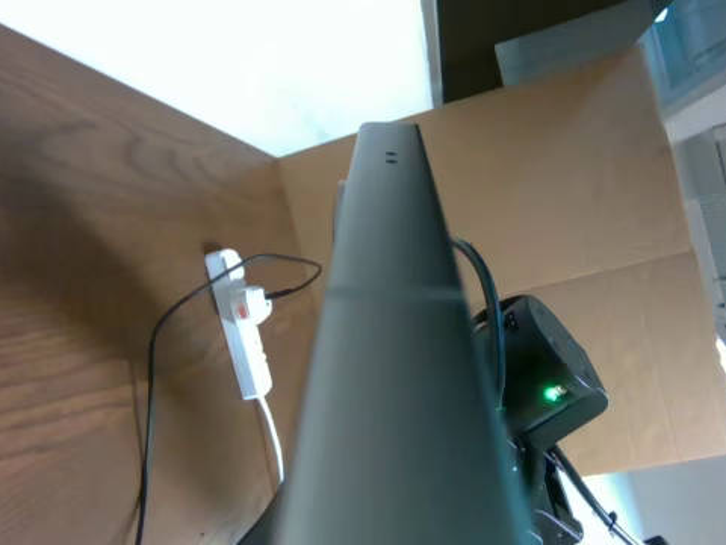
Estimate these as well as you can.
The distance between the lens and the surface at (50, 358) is 387 millimetres.
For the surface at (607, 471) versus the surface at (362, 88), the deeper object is the surface at (607, 471).
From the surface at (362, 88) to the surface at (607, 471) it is 879 millimetres.
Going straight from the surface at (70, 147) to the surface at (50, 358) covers 204 millimetres.
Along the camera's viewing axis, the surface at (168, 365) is 530 millimetres out.
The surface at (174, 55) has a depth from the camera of 552 millimetres.
